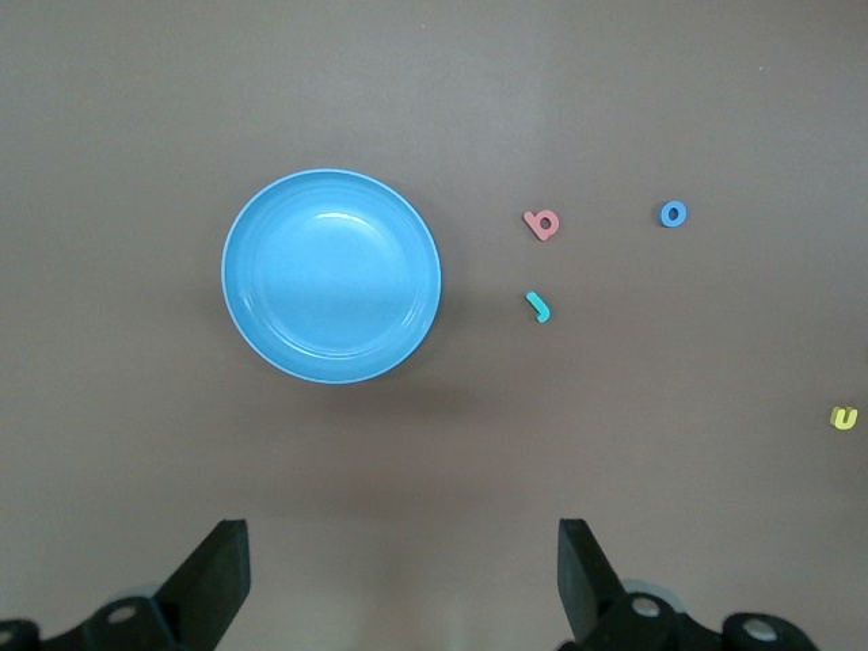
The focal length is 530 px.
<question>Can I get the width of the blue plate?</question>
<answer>Approximately 7.7 inches</answer>
